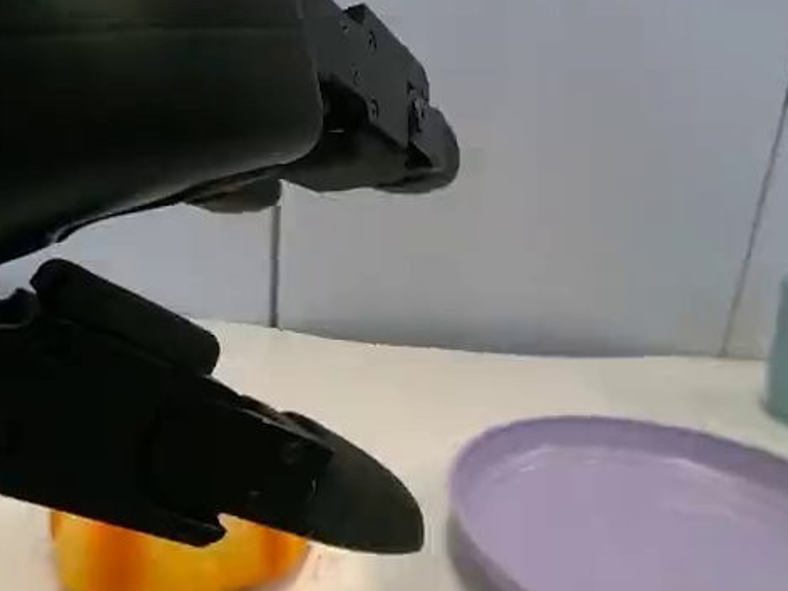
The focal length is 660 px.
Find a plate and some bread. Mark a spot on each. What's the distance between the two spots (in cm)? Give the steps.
Plate: pixel (675, 556), depth ~ 28.8 cm
Bread: pixel (171, 563), depth ~ 23.4 cm
Difference in the image plane ~ 20.9 cm
Depth difference = 28.8 - 23.4 = 5.4 cm
Straight-line distance = sqrt(difference in the image plane**2 + depth difference**2) = sqrt(20.9**2 + 5.4**2) = 21.6 cm
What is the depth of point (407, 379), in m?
0.493
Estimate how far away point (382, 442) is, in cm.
39.0
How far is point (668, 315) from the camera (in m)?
0.563
